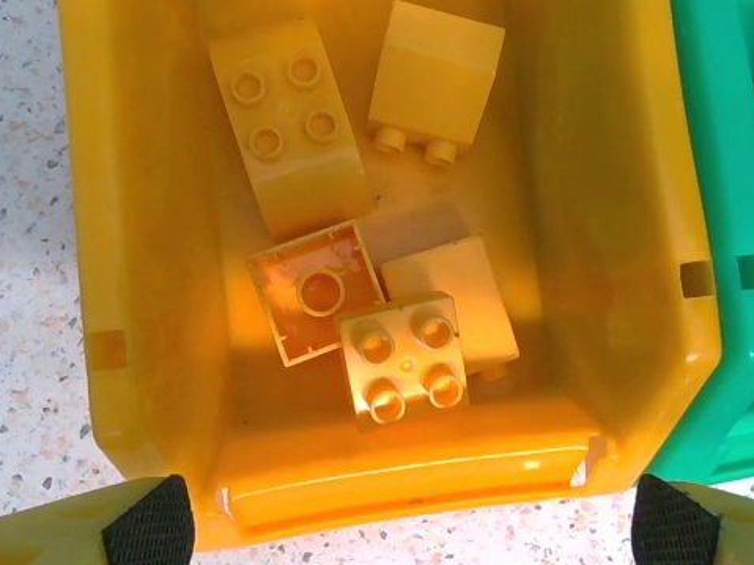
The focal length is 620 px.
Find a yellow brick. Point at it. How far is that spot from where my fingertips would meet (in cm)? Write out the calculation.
Where the fingertips would meet: at (412, 512), depth: about 9.3 cm
Yellow brick: at (273, 71), depth: about 17.2 cm
Forward = object depth - fingertip depth = 17.2 - 9.3 = 7.9 cm
Right of the fingertips: about -3.8 cm
Down from the fingertips: about -9.5 cm
Distance = sqrt(forward^2 + right^2 + down^2) = sqrt(7.9^2 + (-3.8)^2 + (-9.5)^2) = 12.9 cm
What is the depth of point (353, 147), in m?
0.172
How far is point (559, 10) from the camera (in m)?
0.157
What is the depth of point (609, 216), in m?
0.142
